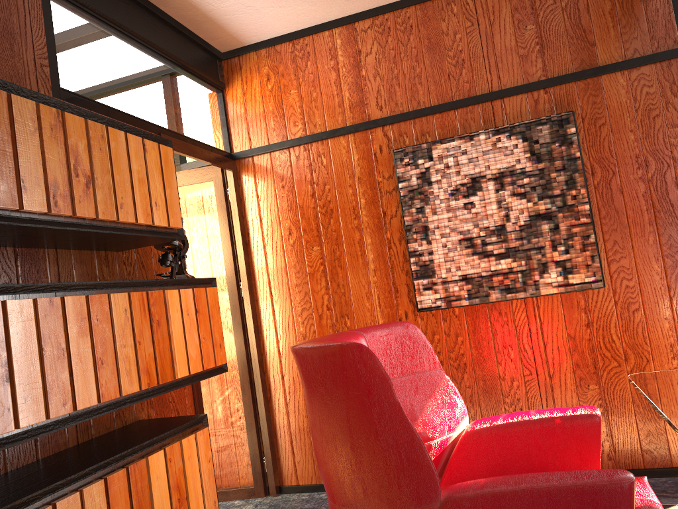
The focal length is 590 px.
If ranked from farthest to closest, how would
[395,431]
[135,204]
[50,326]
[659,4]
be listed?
[659,4]
[135,204]
[50,326]
[395,431]

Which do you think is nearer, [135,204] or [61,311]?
[61,311]

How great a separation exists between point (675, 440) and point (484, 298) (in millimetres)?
1080

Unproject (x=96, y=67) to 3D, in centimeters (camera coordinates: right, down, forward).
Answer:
(-100, -77, 243)

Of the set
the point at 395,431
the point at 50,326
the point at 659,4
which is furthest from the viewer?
the point at 659,4

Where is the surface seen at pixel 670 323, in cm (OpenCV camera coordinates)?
(155, 32, 276)

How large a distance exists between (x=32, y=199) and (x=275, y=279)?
6.22 feet

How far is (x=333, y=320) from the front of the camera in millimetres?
3256

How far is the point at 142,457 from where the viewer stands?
1.84m

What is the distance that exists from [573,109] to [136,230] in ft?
7.08

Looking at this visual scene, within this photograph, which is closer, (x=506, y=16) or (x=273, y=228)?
(x=506, y=16)

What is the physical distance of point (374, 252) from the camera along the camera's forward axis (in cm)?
320

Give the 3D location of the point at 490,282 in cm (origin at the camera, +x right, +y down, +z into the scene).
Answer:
(76, 14, 295)

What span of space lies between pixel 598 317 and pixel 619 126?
925 mm

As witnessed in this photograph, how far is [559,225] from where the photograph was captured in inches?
112

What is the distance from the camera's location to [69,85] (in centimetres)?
225

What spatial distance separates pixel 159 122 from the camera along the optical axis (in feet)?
9.21

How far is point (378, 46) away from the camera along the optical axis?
3.21 m

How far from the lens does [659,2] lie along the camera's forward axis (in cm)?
280

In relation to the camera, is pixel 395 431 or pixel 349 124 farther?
pixel 349 124

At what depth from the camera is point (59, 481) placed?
4.95 ft

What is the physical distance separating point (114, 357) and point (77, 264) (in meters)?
0.52

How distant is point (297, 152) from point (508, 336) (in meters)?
1.52
